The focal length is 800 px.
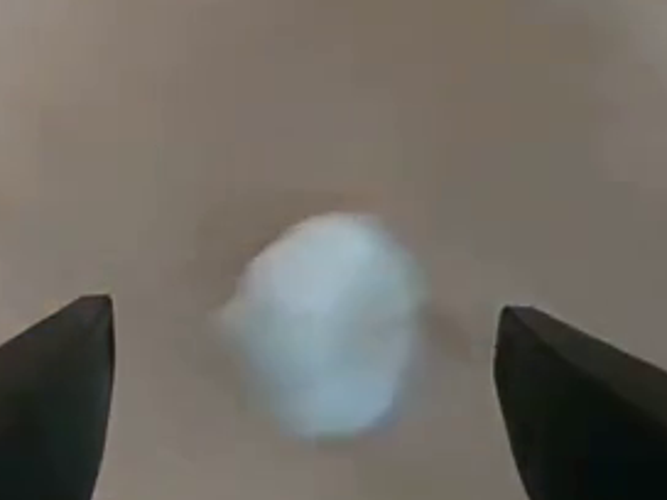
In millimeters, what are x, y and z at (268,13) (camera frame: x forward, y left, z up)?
(131, 11, 40)

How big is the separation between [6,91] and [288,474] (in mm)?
108

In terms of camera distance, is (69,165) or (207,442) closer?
(69,165)

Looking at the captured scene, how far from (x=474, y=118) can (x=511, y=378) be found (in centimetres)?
5.1

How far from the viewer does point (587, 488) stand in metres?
0.090

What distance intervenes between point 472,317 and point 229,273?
0.160 ft

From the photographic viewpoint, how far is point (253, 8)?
131mm

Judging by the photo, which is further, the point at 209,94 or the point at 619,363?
the point at 209,94

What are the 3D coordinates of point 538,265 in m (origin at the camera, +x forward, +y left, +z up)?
(0.155, -0.037, -0.003)

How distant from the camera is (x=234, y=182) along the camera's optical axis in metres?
0.149

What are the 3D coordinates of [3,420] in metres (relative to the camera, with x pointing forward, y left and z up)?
(0.068, 0.029, -0.015)

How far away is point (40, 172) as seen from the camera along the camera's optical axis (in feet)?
0.495

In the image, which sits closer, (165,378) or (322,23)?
(322,23)

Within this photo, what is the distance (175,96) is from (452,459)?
0.102 metres

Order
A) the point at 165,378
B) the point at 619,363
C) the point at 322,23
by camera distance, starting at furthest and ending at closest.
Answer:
1. the point at 165,378
2. the point at 322,23
3. the point at 619,363

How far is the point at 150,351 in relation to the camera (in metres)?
0.174

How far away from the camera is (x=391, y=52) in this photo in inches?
5.27

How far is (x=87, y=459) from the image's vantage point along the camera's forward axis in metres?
0.091

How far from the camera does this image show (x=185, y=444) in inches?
7.43

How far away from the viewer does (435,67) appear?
13.5 centimetres

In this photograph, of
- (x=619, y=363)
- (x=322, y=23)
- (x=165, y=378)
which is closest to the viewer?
(x=619, y=363)
